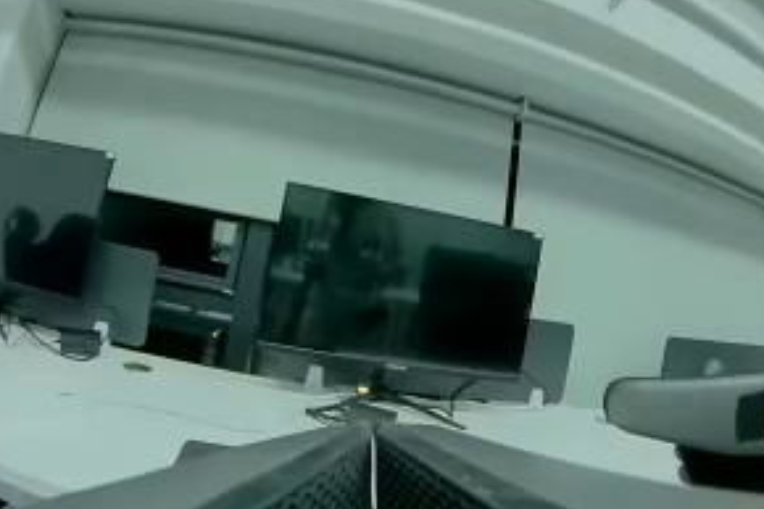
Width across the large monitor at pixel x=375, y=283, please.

approximately 34.9 cm

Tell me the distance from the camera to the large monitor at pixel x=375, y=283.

approximately 83.6 cm

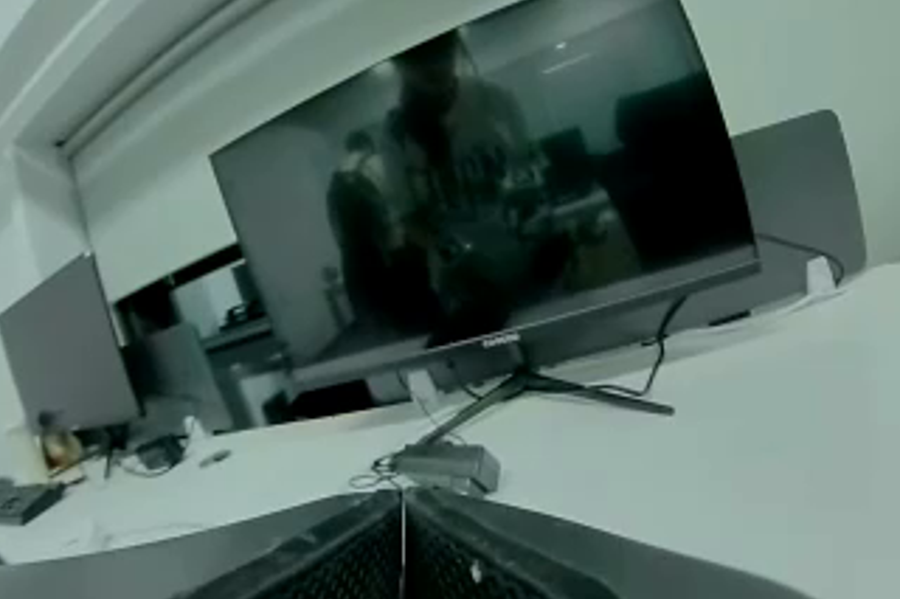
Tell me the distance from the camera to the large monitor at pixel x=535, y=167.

approximately 42.5 cm

